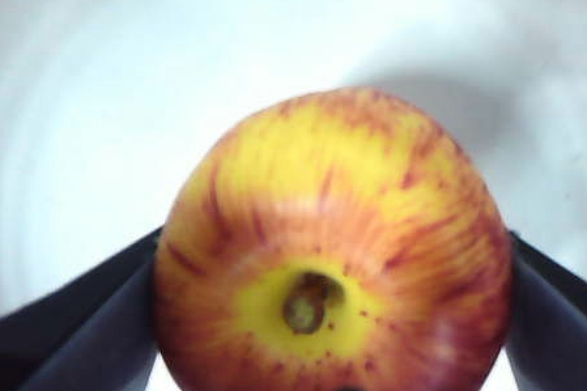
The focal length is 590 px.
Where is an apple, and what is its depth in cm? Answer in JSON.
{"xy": [334, 258], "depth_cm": 9.4}
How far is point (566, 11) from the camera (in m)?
0.155
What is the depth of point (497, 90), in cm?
16.1
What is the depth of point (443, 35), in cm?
16.2
